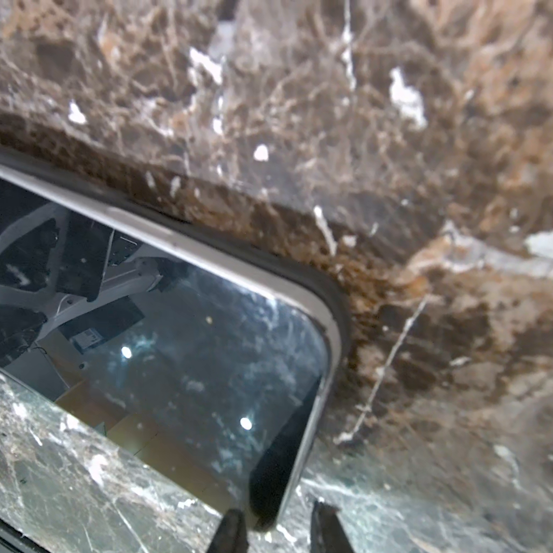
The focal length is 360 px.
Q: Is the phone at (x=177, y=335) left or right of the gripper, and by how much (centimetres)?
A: 2.4 centimetres left.
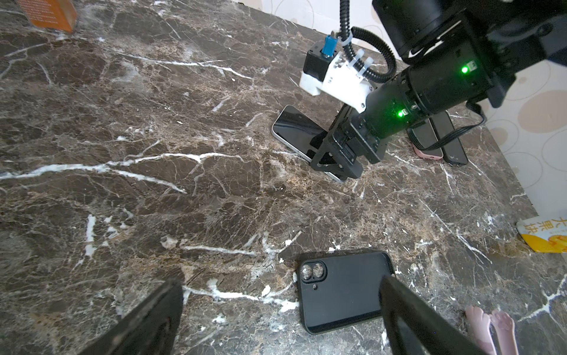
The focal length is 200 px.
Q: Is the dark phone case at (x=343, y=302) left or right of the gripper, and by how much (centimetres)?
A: 8.1 centimetres right.
